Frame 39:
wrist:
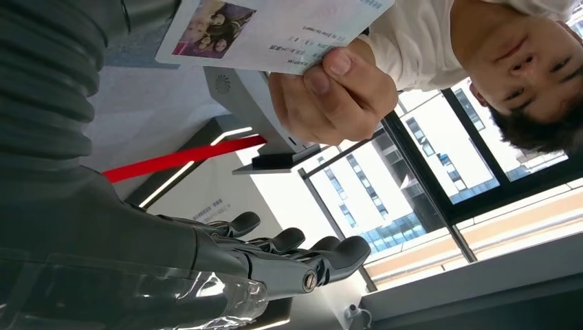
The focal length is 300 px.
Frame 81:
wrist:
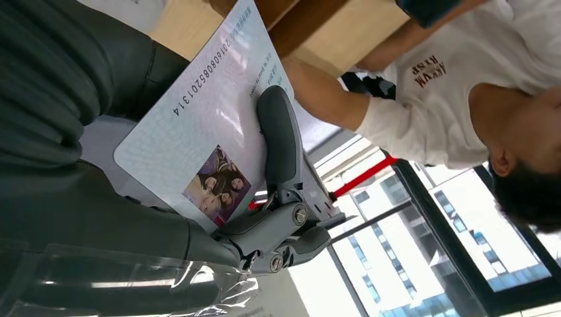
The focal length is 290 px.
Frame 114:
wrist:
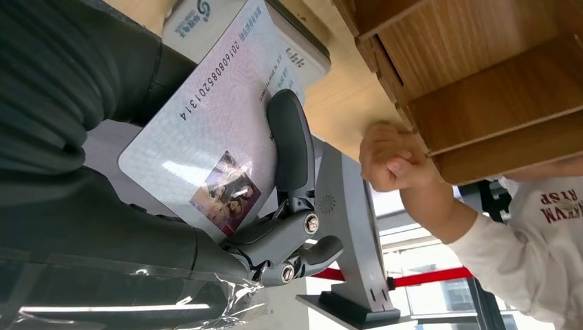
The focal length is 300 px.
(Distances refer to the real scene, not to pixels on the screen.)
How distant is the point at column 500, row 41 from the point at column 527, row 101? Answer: 5 cm
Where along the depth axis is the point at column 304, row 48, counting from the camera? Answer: 24 cm
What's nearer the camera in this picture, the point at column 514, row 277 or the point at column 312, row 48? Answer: the point at column 312, row 48
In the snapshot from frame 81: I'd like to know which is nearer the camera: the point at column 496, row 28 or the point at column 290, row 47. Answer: the point at column 290, row 47
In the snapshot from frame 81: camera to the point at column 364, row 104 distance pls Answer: 68 cm
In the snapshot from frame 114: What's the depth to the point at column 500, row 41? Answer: 20 cm
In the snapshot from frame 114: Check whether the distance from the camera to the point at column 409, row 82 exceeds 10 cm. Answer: yes
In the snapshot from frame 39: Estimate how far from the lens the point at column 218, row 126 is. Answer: 318 cm
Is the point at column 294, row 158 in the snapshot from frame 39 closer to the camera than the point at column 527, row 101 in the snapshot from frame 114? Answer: no
